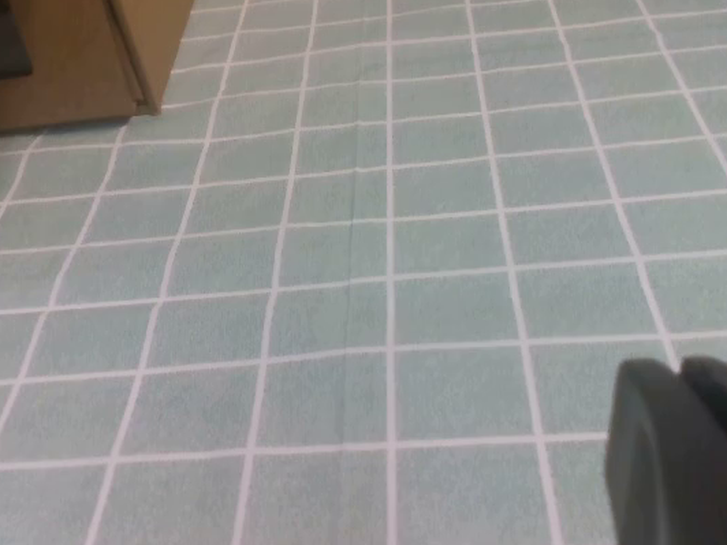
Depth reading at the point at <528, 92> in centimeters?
43.8 centimetres
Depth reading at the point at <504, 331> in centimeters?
31.2 centimetres
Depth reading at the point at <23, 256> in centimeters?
38.4 centimetres
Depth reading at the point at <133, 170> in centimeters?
42.8 centimetres
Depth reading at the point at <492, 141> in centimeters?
40.7 centimetres
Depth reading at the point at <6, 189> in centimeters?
42.9 centimetres
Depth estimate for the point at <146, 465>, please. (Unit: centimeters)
28.5 centimetres
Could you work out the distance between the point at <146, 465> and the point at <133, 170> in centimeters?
19.2 centimetres
